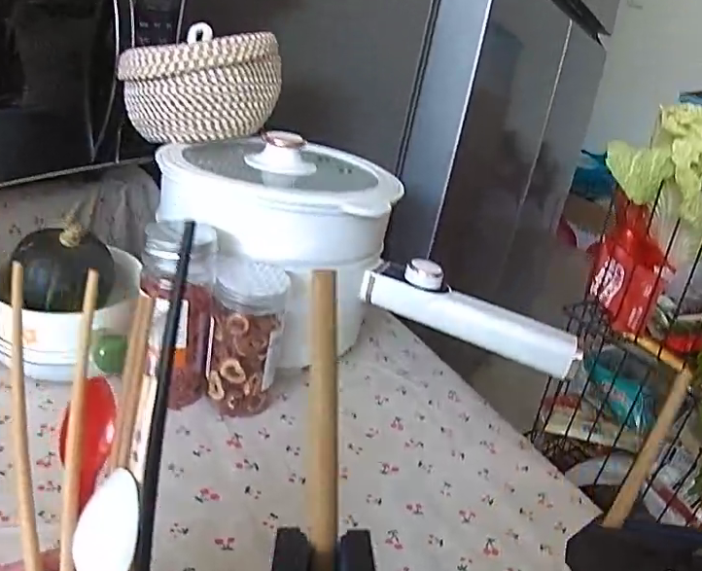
The point at (x=342, y=393) sits 0.551 m from the camera.
Of the point at (x=208, y=524) and the point at (x=40, y=85), the more remote from the camera is the point at (x=40, y=85).
The distance between the lens and the point at (x=475, y=561) is 0.388 m.
Looking through the camera, the point at (x=618, y=107) is about 2.574 m away.
Of the point at (x=196, y=338) and the point at (x=176, y=500), the shallower in depth is the point at (x=176, y=500).
The vector from the point at (x=342, y=393) to the point at (x=196, y=338) has a length of 0.155 m.
